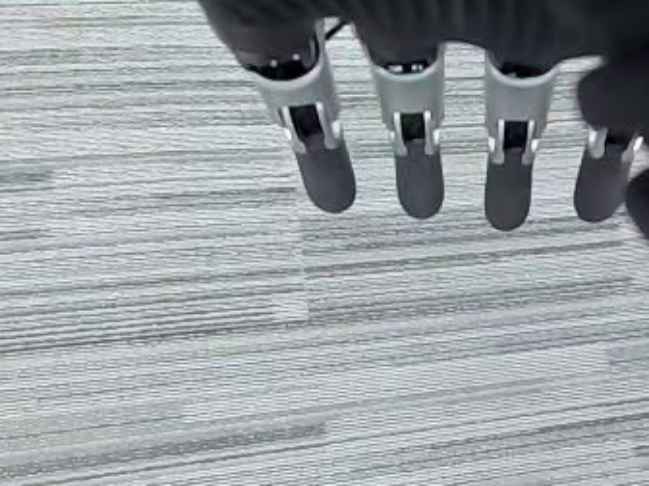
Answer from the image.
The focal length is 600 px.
Operator: Can you see whether the spot at (559, 404) or the spot at (263, 49) is farther from the camera?
Robot: spot at (559, 404)
Operator: What is the depth value of the spot at (35, 479) in mm? Number only.
Robot: 512
Operator: Give an estimate of the distance between the spot at (263, 49) and the spot at (346, 323). In mm, please. Number only.
Robot: 461
